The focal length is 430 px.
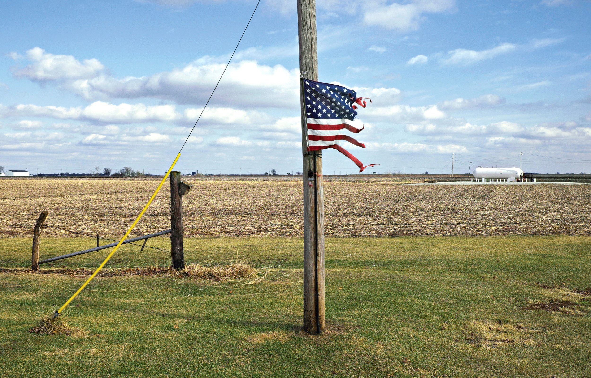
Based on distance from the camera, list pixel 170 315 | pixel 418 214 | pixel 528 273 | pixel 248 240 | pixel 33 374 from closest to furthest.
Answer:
pixel 33 374 < pixel 170 315 < pixel 528 273 < pixel 248 240 < pixel 418 214

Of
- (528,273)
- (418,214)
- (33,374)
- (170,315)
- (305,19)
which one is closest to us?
(33,374)

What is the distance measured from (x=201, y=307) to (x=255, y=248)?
280 inches

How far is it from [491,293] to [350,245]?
6699mm

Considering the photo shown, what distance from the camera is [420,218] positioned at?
23594mm

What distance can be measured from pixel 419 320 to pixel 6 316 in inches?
262

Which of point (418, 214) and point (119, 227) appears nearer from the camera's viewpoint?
point (119, 227)

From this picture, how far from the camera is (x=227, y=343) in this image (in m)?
6.02

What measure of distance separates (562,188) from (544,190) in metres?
8.75

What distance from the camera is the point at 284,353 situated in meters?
5.73

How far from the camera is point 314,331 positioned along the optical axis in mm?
6332

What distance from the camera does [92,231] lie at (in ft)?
63.4

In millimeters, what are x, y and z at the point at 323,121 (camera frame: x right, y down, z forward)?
(384, -928, 5922)

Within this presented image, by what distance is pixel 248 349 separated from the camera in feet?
19.2

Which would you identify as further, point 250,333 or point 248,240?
point 248,240

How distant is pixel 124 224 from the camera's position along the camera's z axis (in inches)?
861

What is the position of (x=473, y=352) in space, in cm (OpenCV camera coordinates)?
(243, 224, 585)

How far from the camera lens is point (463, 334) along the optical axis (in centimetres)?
646

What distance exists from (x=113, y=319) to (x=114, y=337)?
852 millimetres

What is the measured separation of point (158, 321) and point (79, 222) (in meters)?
18.7

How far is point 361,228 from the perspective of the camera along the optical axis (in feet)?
65.7

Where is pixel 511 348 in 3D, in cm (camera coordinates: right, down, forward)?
(301, 223, 596)

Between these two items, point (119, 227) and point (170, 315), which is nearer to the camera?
point (170, 315)
